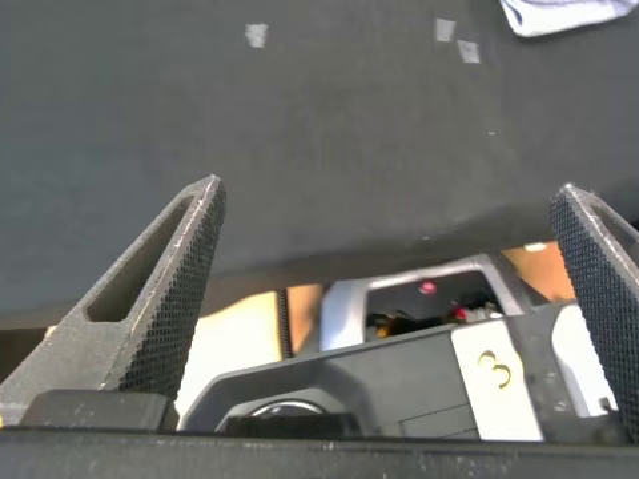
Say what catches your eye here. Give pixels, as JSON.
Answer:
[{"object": "grey towel", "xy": [562, 13]}]

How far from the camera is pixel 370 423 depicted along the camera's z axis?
0.339 m

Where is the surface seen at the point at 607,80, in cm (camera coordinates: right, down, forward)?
(34.4, -19.0, 48.8)

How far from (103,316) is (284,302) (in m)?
0.337

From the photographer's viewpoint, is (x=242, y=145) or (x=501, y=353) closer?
(x=501, y=353)

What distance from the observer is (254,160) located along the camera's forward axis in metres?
0.412

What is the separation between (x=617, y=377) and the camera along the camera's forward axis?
0.087 metres

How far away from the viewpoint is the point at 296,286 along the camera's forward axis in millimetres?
402

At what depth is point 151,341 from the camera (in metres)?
0.081

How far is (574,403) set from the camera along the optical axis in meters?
0.359

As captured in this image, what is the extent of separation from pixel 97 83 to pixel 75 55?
3.5 centimetres

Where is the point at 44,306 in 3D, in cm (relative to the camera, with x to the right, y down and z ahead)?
(-22.4, 5.5, 36.2)

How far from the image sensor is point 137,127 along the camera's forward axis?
404mm

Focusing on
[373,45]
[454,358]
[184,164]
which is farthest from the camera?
[373,45]

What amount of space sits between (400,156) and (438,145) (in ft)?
0.148

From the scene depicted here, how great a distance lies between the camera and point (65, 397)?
0.064 m

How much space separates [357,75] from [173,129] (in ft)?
0.633

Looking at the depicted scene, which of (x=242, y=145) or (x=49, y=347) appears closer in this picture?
(x=49, y=347)
